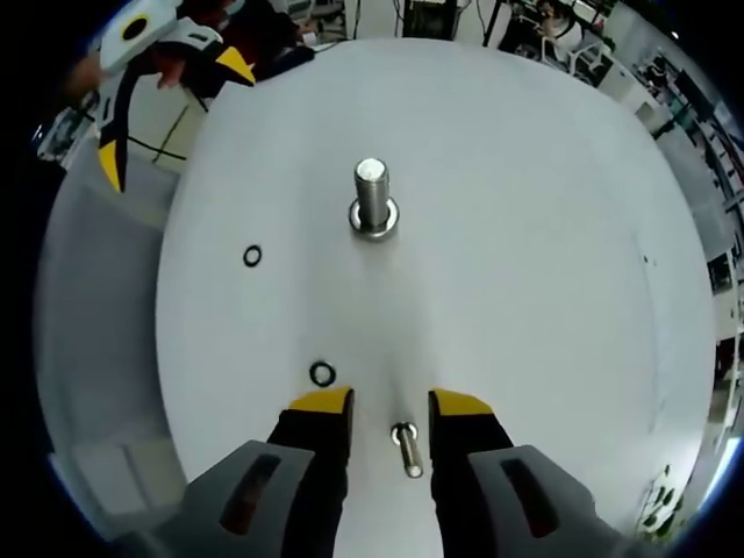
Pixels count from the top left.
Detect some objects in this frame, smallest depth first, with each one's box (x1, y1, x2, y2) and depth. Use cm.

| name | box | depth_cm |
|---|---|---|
| silver metal bolt | [391, 422, 423, 478] | 13.9 |
| silver metal bolt | [349, 158, 399, 242] | 15.6 |

